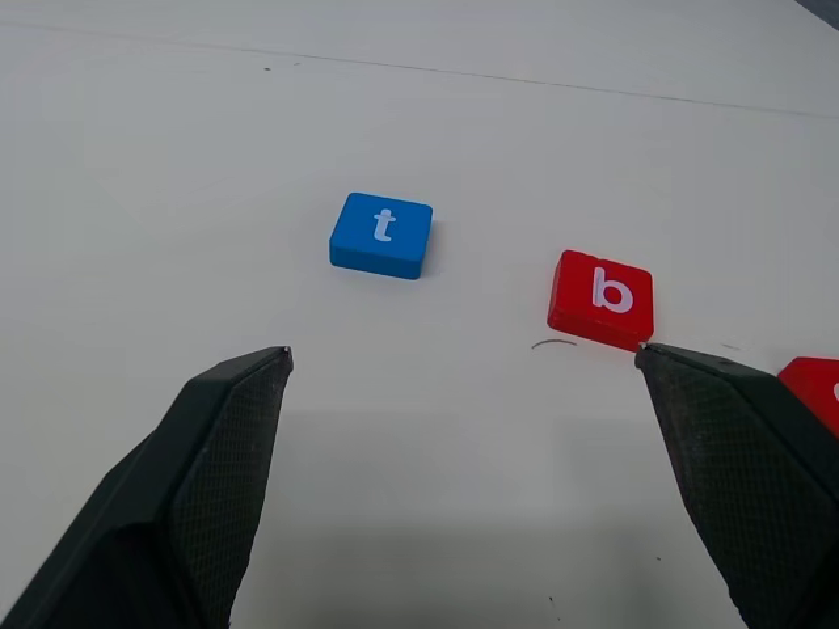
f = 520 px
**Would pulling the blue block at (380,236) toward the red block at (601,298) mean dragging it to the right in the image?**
yes

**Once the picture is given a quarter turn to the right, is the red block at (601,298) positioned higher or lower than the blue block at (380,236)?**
lower

